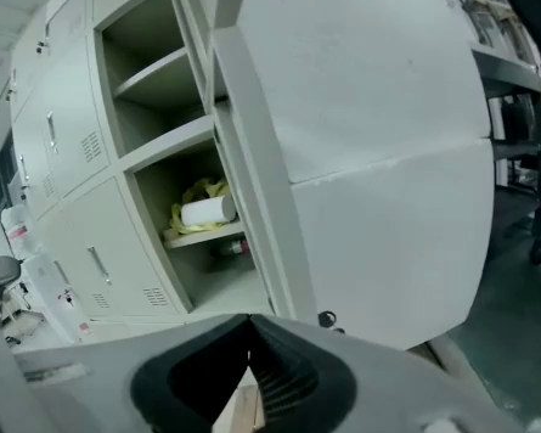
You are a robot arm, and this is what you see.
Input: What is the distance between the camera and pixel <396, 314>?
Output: 33.3 centimetres
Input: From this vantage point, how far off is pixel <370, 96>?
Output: 24.9 centimetres
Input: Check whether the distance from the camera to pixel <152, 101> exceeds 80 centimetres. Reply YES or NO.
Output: NO
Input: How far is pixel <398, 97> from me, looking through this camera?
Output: 24.7 centimetres
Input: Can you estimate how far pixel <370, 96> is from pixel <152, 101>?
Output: 61.3 centimetres
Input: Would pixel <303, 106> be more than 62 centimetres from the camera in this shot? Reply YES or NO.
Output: NO
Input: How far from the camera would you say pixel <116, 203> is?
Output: 36.8 centimetres
